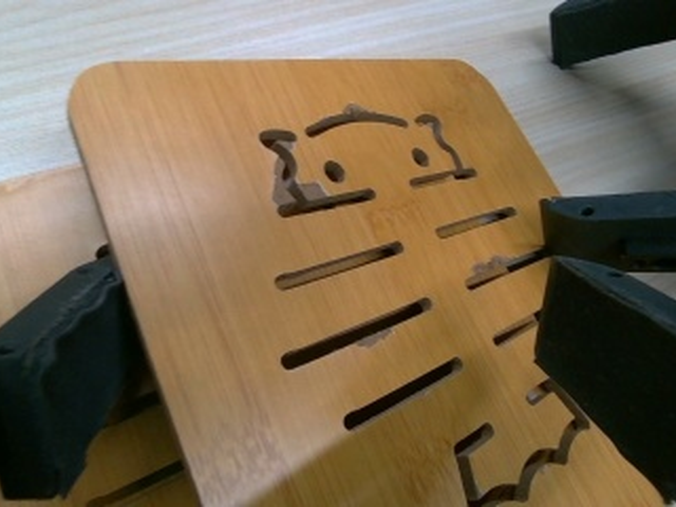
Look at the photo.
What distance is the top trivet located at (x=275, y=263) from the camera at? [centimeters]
9.6 centimeters or so.
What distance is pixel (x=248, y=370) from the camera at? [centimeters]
8.4 centimeters or so.
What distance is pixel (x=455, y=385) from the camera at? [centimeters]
10.5 centimeters or so.
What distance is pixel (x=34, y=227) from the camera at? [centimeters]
9.7 centimeters or so.
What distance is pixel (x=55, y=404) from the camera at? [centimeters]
5.7 centimeters or so.
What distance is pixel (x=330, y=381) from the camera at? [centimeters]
9.1 centimeters or so.
